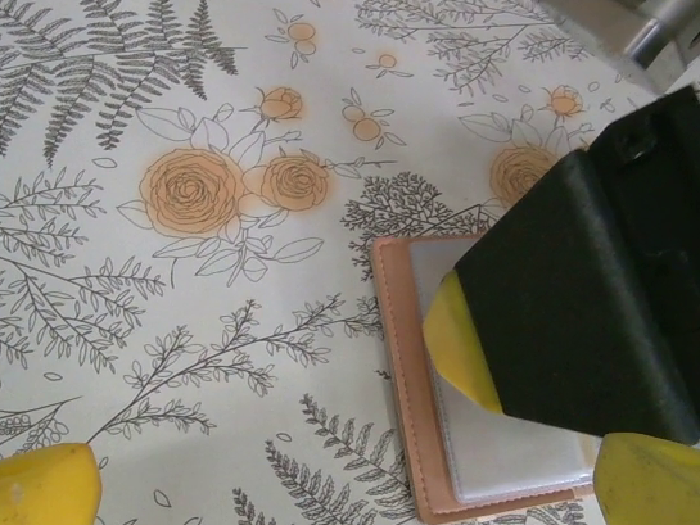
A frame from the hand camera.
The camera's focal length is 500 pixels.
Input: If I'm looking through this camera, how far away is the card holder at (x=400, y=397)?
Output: About 18.1 cm
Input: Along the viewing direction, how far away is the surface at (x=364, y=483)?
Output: About 16.8 cm
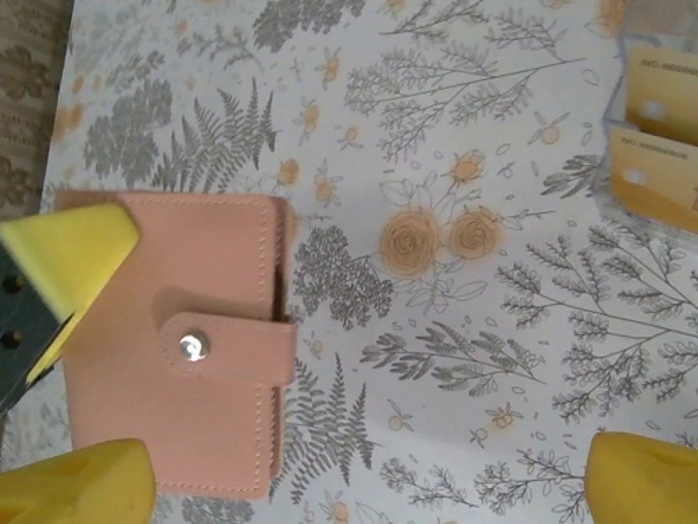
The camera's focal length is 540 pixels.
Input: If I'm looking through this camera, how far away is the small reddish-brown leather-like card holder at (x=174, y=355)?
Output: About 18.0 cm
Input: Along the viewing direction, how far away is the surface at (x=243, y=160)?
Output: About 42.3 cm
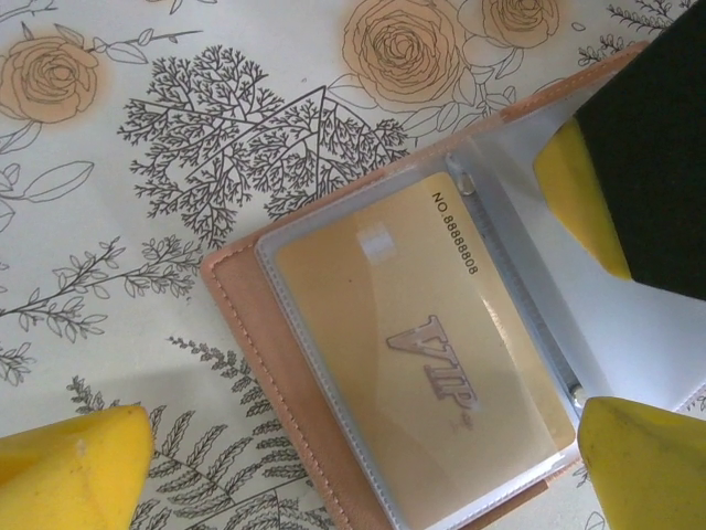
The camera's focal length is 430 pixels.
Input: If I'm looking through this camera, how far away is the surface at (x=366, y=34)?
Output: About 13.4 cm
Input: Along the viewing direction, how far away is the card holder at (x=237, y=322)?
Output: About 12.3 cm
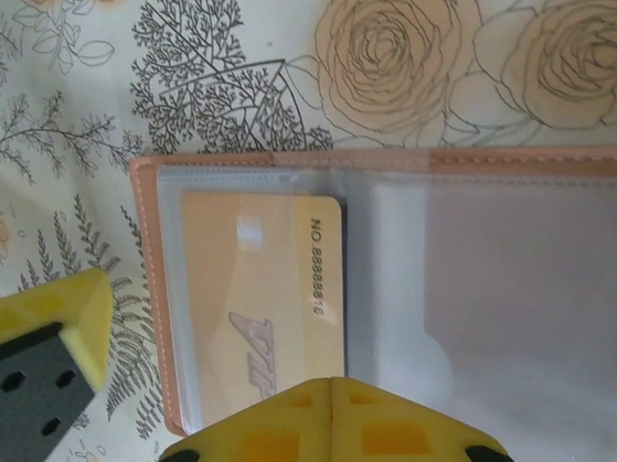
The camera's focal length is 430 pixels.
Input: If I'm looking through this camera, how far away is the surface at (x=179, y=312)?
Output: About 15.4 cm
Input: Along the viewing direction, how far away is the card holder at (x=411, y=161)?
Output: About 10.2 cm
